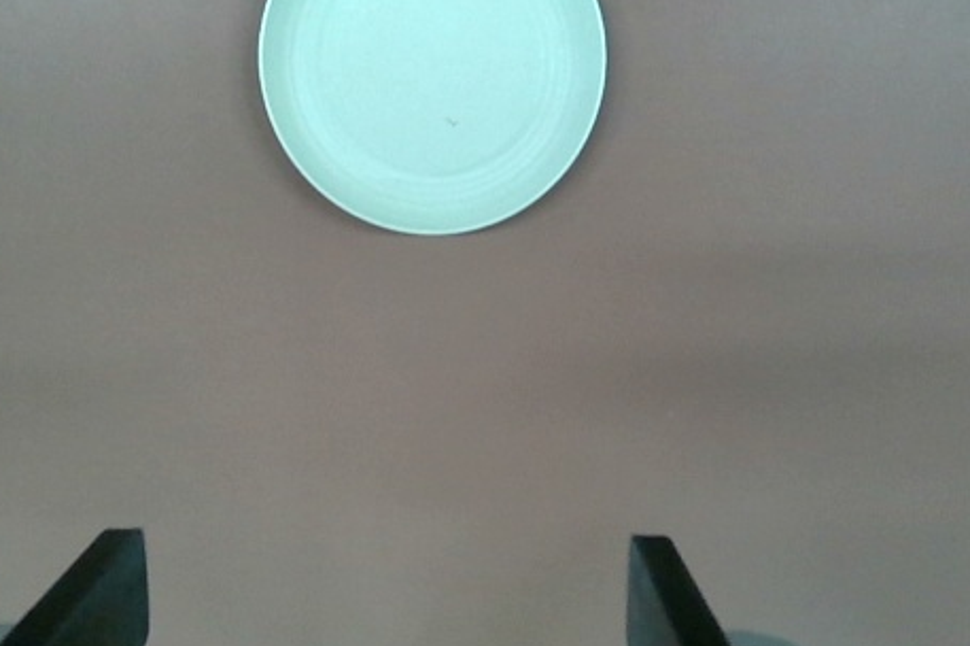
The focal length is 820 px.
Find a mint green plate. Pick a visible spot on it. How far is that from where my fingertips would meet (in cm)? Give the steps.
Where the fingertips would meet: pixel (394, 553), depth ≈ 16.4 cm
Mint green plate: pixel (431, 32), depth ≈ 55.1 cm
Ahead = object depth - fingertip depth = 55.1 - 16.4 = 38.7 cm
Right of the fingertips ≈ -0.1 cm
Down from the fingertips ≈ -20.8 cm
Distance = √(ahead² + right² + down²) = √(38.7² + (-0.1)² + (-20.8)²) = 43.9 cm
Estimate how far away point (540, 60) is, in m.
0.556
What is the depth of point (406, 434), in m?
0.622
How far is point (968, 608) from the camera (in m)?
0.670
